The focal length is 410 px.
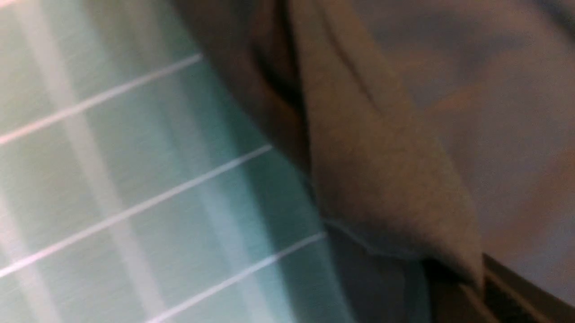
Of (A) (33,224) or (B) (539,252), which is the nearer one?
(A) (33,224)

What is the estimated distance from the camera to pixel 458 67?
200 millimetres

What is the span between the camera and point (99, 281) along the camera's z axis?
0.579ft

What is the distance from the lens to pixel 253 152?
0.613 feet

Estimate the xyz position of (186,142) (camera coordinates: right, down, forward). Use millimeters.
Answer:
(-49, -12, 182)

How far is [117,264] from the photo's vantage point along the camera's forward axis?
177 mm

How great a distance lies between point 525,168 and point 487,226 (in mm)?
36

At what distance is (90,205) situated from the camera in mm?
175

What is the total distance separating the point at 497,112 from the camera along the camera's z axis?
0.20m

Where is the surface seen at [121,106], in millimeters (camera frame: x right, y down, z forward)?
(-75, -27, 177)

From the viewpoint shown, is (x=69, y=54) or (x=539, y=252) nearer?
(x=69, y=54)

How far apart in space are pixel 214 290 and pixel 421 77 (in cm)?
13.9

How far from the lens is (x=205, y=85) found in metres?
0.18

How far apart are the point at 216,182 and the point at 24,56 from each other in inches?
3.68

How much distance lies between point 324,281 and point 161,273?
0.245 feet

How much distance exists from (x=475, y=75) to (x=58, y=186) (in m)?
0.20

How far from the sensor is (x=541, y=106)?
0.683 ft

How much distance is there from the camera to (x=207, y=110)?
0.18 meters

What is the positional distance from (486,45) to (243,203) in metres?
0.14

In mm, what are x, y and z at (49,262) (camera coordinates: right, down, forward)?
(-104, 40, 173)
